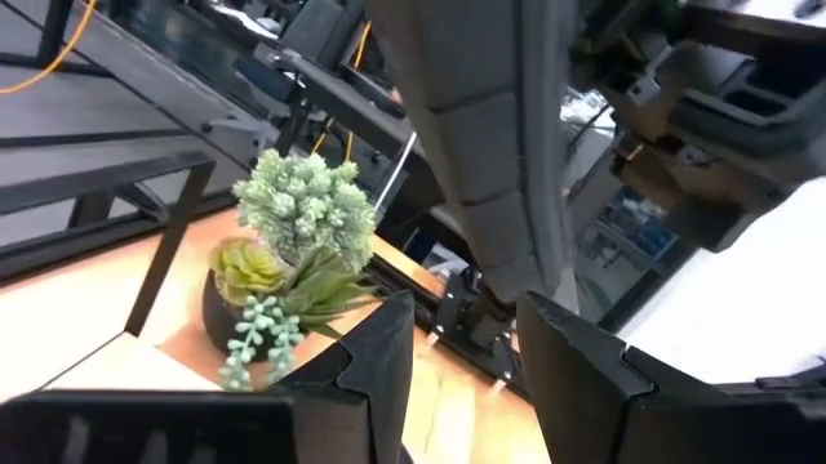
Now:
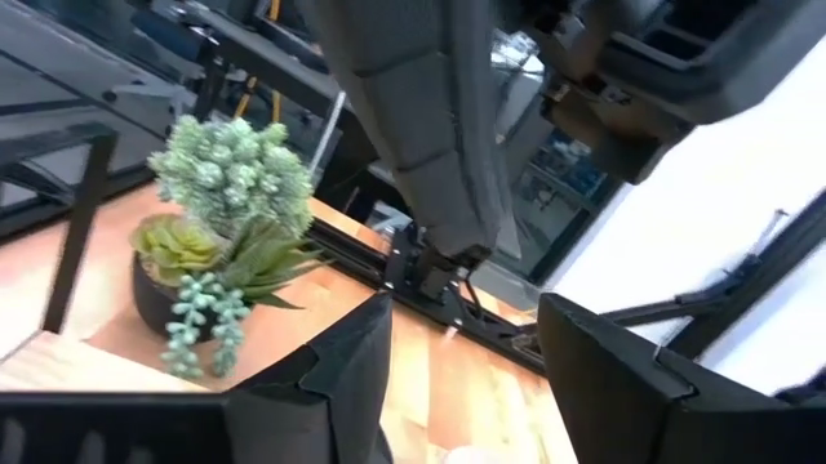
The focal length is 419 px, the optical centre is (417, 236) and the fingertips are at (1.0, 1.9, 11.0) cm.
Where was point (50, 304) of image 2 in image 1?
[134, 309]
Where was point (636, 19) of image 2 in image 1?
[714, 80]
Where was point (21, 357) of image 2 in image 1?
[105, 354]
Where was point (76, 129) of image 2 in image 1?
[183, 157]
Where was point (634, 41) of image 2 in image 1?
[710, 99]
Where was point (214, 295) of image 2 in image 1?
[274, 318]
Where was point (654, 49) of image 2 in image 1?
[733, 106]
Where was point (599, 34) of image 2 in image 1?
[673, 93]
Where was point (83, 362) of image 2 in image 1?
[155, 366]
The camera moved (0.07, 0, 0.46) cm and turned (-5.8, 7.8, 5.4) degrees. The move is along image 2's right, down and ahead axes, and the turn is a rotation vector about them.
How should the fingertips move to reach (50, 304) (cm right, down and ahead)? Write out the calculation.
In image 1: (134, 309)
Lens distortion: small
With the camera's turn undone = (134, 309) rotated by (5.8, -7.8, -5.4) degrees = (55, 303)
Parallax in x = 55 - 50 = 5 px, too small to triangulate
Depth by eye ~ 23.1 cm
Right of the camera ~ -20.5 cm
Down from the camera ~ 3.8 cm
From the fingertips = (right, down, depth) - fingertips = (-20.5, 3.8, 23.1) - (1.0, 1.9, 11.0) = (-21.5, 1.9, 12.1) cm
Would closing now pinch that exact spot? no
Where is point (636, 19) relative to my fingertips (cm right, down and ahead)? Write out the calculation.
In image 1: (714, 80)
Lens distortion: small
With the camera's turn undone = (714, 80) rotated by (5.8, -7.8, -5.4) degrees = (630, 20)
Parallax in x = 630 - 636 = -6 px, too small to triangulate
Depth by eye ~ 13.3 cm
Right of the camera ~ 7.1 cm
Down from the camera ~ -7.0 cm
From the fingertips = (right, down, depth) - fingertips = (7.1, -7.0, 13.3) - (1.0, 1.9, 11.0) = (6.1, -8.9, 2.3) cm
Would closing now pinch that exact spot? no
